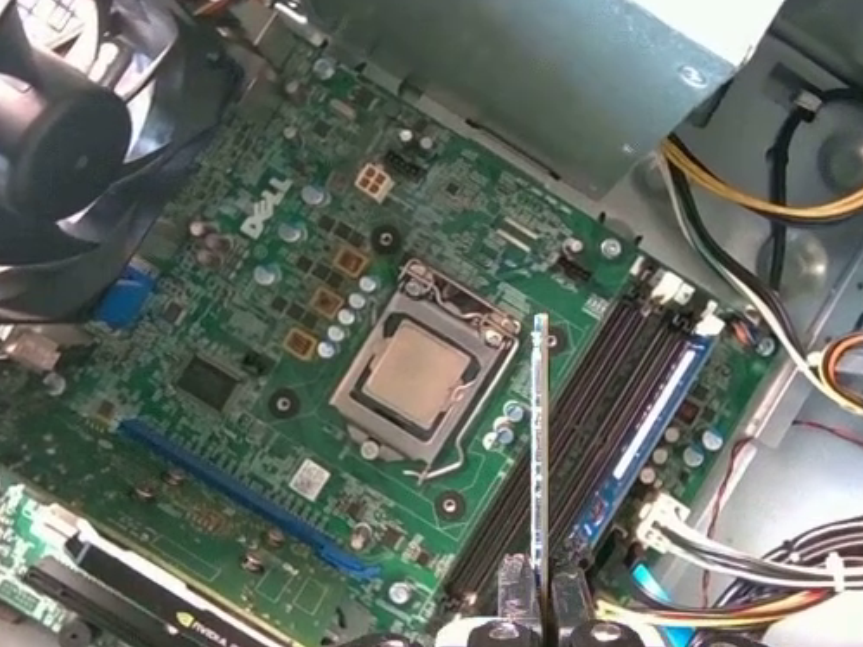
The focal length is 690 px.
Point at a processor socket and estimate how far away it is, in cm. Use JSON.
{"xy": [434, 355], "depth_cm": 26.2}
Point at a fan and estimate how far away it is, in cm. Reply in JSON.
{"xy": [89, 90], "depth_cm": 15.8}
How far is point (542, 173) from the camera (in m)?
0.278
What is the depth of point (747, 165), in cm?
28.5
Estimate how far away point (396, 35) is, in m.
0.230
